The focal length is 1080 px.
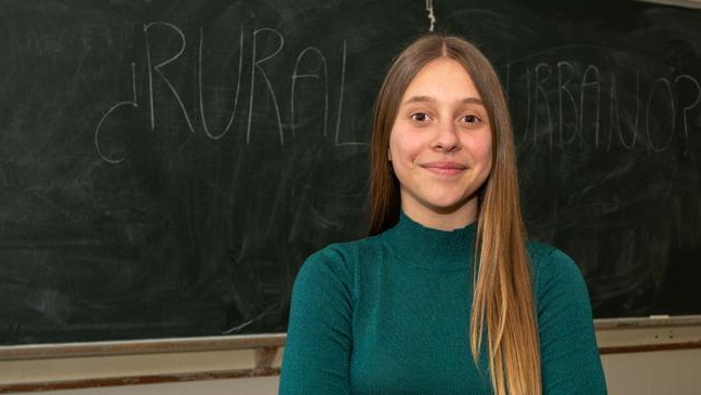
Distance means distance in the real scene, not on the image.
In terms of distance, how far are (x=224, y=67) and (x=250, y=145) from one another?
27 cm

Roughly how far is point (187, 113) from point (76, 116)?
36 cm

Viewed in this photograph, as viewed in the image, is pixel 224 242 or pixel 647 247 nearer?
pixel 224 242

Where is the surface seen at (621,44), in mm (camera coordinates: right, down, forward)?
(1134, -640, 4482)

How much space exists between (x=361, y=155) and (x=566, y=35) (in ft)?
3.54

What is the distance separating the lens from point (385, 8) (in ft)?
13.1

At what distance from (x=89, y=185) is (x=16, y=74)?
40 centimetres

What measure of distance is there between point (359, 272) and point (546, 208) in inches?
102

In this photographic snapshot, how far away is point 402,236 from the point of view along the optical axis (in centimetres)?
184

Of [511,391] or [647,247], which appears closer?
[511,391]

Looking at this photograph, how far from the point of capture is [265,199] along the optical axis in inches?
147

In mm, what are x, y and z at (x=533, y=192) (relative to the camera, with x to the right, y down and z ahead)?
(728, -22, 4254)

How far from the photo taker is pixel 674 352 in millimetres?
4467

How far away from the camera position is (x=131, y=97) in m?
3.57

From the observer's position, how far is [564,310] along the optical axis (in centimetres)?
175

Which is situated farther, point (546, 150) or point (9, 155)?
point (546, 150)

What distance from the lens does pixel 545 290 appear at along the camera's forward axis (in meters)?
1.77

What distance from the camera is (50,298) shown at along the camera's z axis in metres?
3.40

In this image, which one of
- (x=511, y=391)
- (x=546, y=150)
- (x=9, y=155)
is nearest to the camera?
(x=511, y=391)

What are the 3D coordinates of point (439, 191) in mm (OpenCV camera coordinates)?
(144, -10, 1736)

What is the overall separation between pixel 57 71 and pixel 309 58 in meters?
0.85

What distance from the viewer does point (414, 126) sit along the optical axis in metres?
1.75

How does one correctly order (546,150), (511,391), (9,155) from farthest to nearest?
(546,150) → (9,155) → (511,391)
